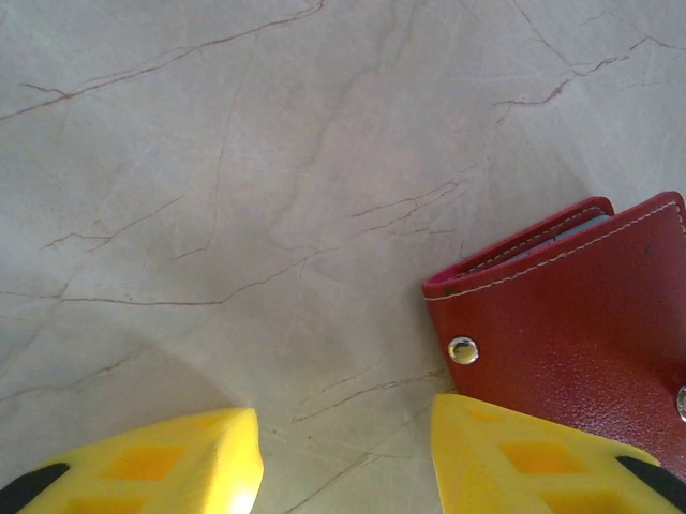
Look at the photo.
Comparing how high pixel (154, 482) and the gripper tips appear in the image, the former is lower.
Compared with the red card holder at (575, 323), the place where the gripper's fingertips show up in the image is lower.
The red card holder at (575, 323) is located 0.059m from the end effector's fingertips.
